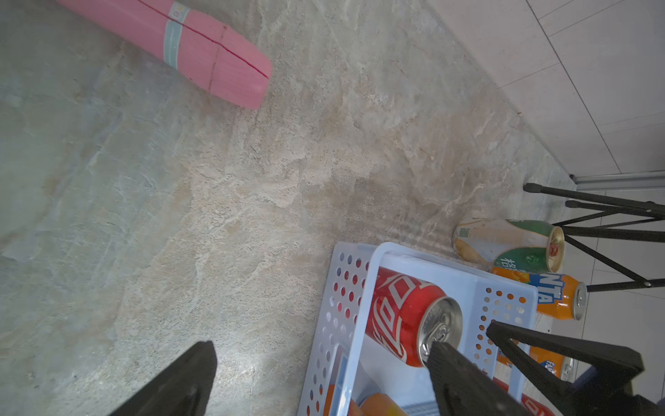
Estimate the sideways and vertical offset of the pink roll from the gripper's line of sight. Give it in cm. Answer in a sentence.
Translate 9.2 centimeters left and 12.0 centimeters up.

How far must the fingertips go to be at the bright green can @ (523, 246)? Give it in cm. Answer in a sentence.
That's about 30.6 centimeters.

What's the distance to the red can @ (414, 315) from the camera position? Give it in cm. Tell me briefly.
Depth: 16.8 centimeters.

For this image, determine the depth of the pink roll. Give it in cm. Answer in a sentence.
I'd estimate 14.9 centimeters.

The red can @ (414, 315) is on the left or the right of the end effector? Answer in a sentence.
The answer is right.

